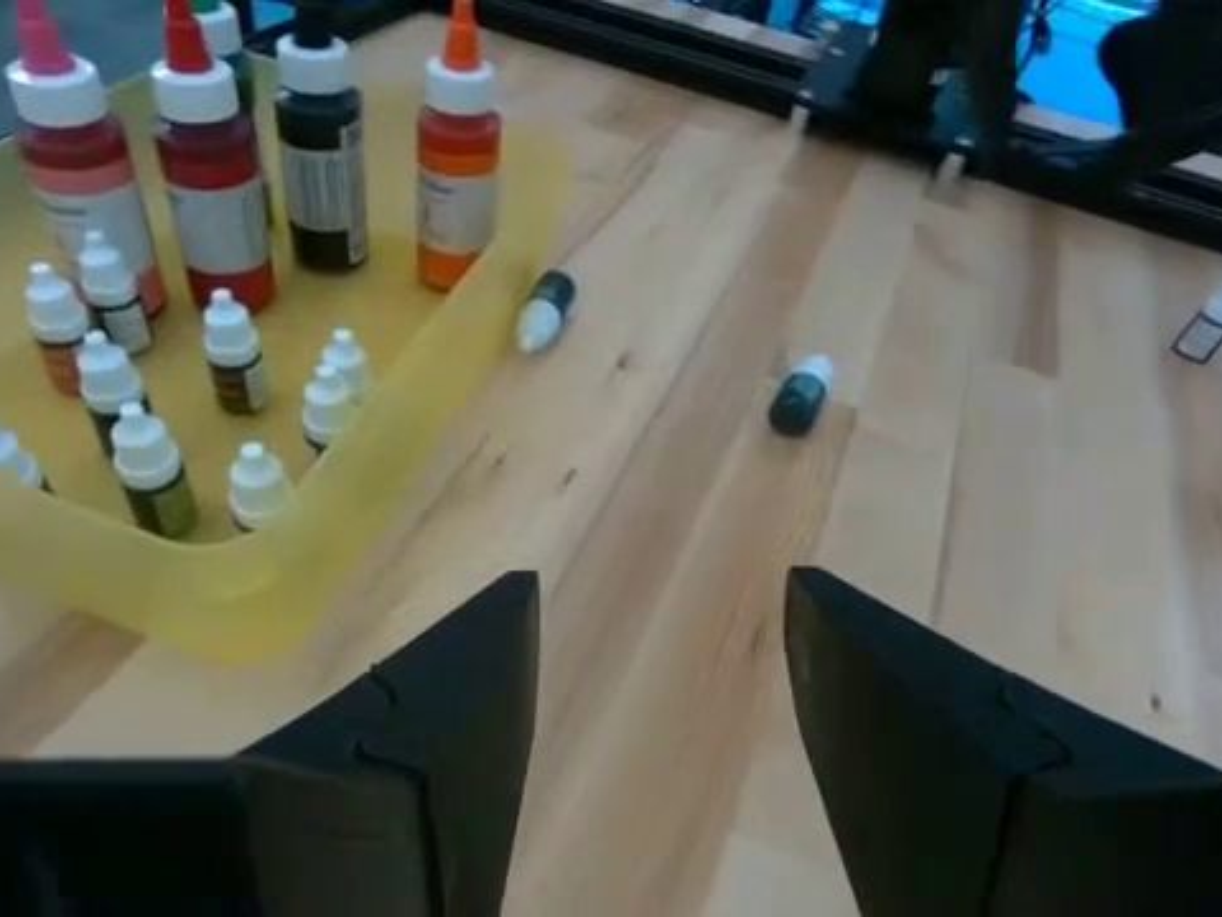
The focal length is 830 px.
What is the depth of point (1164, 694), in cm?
27.8
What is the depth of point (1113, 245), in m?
0.523
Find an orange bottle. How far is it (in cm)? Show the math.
Location: (462, 126)
Endpoints: (418, 145), (500, 145)
Span in the image = 500 - 418 = 82 px
True span ~ 3.3 cm
Depth = focal length * true span / span in the image = 830 * 3.3 / 82 = 33.4 cm
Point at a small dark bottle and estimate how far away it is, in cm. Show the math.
Location: (319, 100)
Endpoints: (280, 138), (358, 133)
Span in the image = sqrt((358 - 280)**2 + (138 - 133)**2) = 78 px
True span ~ 3.1 cm
Depth = focal length * true span / span in the image = 830 * 3.1 / 78 = 33.0 cm
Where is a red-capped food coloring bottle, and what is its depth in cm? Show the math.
Location: (207, 128)
Endpoints: (160, 165), (253, 147)
Span in the image = sqrt((253 - 160)**2 + (165 - 147)**2) = 95 px
True span ~ 3.3 cm
Depth = focal length * true span / span in the image = 830 * 3.3 / 95 = 28.8 cm
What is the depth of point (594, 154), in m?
0.510
